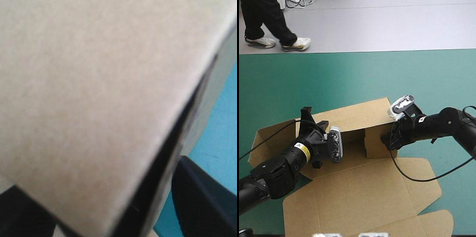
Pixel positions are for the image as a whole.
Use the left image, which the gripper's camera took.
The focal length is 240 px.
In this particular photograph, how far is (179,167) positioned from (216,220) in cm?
3.5

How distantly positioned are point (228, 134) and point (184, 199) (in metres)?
0.139

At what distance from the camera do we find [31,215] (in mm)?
79

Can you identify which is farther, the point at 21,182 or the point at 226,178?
the point at 226,178

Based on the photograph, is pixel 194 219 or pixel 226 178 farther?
pixel 226 178

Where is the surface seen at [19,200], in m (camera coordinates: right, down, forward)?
(-0.031, 0.026, 0.079)

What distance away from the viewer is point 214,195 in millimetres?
84

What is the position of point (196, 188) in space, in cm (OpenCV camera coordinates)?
(2.9, 2.6, 9.2)

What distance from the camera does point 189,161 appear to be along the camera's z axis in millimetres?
112

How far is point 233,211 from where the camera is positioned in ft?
0.246

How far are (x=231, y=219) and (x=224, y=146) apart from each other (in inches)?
6.42

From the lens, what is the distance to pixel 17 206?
2.93 inches

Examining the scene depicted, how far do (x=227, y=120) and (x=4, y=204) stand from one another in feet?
0.664

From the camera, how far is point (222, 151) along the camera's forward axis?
22.0 centimetres

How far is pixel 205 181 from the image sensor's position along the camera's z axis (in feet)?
0.308

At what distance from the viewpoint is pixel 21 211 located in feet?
0.235
